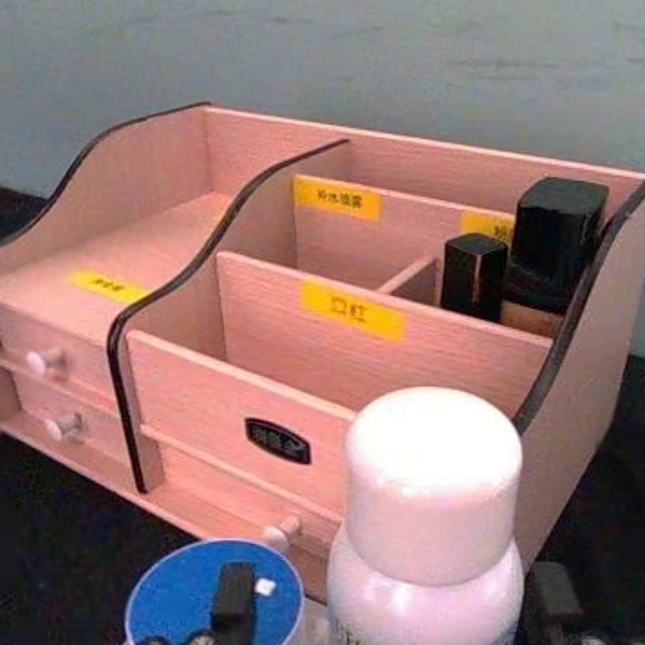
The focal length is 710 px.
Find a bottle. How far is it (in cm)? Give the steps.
Pixel: (425, 570)
Edge pixels: (330, 558), (521, 563)
Apparent span = sqrt((521 - 330)^2 + (563 - 558)^2) = 191 px
Physical span: about 4.0 cm
Distance = focal length * physical span / apparent span = 710 * 4.0 / 191 = 14.9 cm
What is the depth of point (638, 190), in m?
0.29
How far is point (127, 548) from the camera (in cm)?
31.0
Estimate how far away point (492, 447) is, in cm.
13.4
